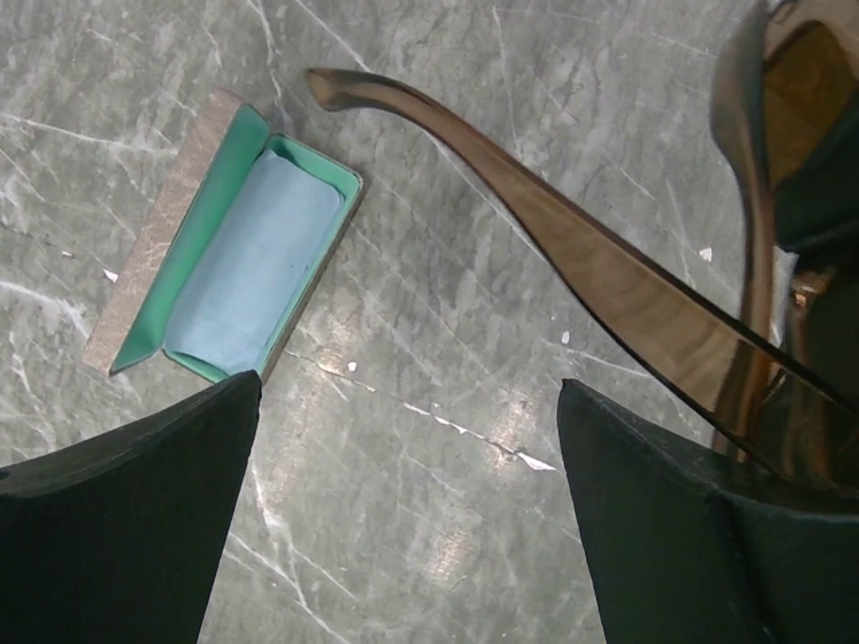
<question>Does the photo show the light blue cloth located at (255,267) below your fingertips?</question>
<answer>No.</answer>
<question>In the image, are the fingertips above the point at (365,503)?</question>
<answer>Yes.</answer>
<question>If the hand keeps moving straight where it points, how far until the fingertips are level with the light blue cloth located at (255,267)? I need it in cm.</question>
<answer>To be level with the light blue cloth located at (255,267), the gripper must still advance 16 cm.</answer>
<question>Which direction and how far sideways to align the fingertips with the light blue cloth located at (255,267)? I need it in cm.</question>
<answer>The left/right displacement of the light blue cloth located at (255,267) relative to the tool tip is 11 cm left.</answer>
